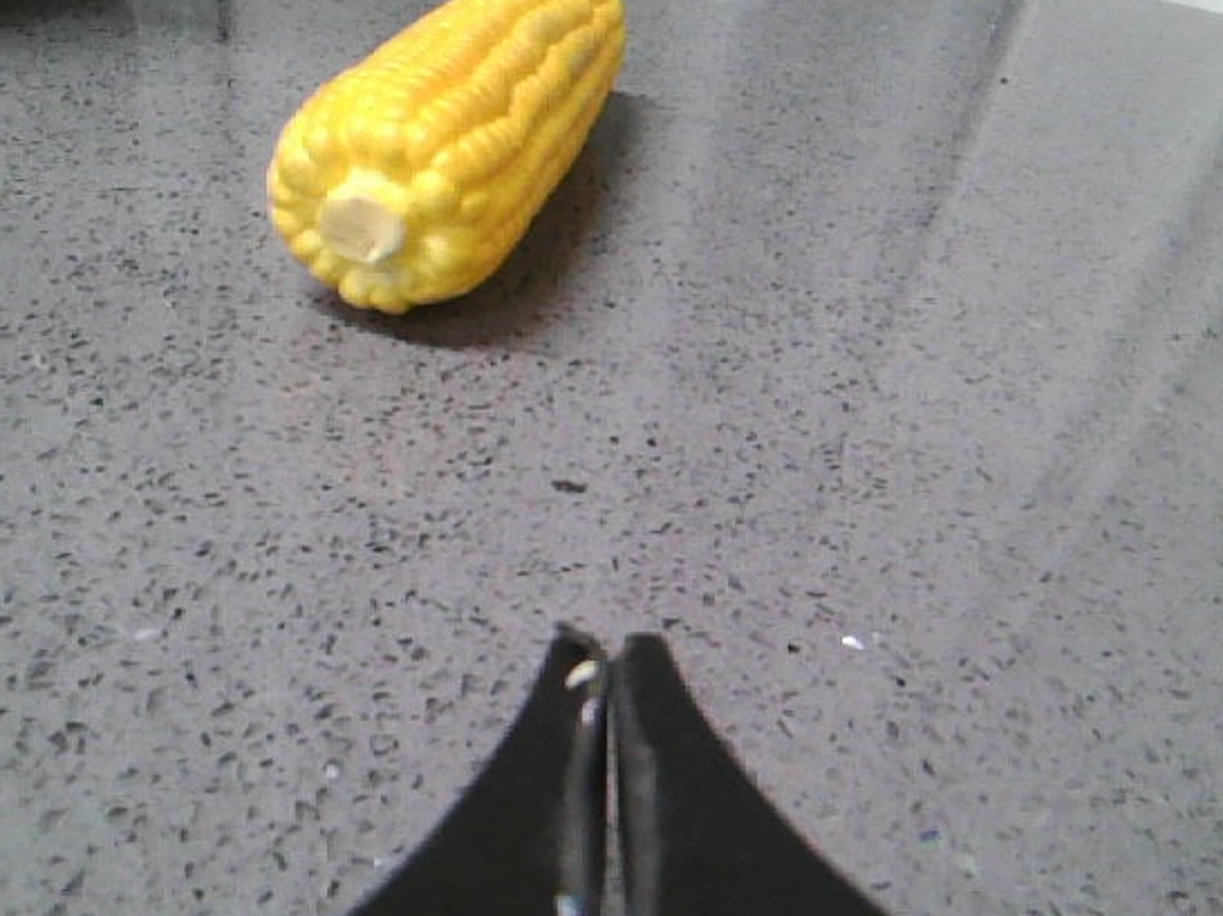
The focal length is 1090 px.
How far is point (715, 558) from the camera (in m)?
0.189
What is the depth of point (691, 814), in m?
0.080
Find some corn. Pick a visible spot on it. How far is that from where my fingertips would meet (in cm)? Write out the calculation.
Where the fingertips would meet: pixel (622, 708), depth ≈ 11.7 cm
Corn: pixel (415, 166), depth ≈ 20.3 cm
Ahead = object depth − fingertip depth = 20.3 − 11.7 = 8.6 cm
Right of the fingertips ≈ -3.8 cm
Down from the fingertips ≈ -7.7 cm
Total distance = √(ahead² + right² + down²) = √(8.6² + (-3.8)² + (-7.7)²) = 12.2 cm
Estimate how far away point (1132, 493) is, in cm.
22.7
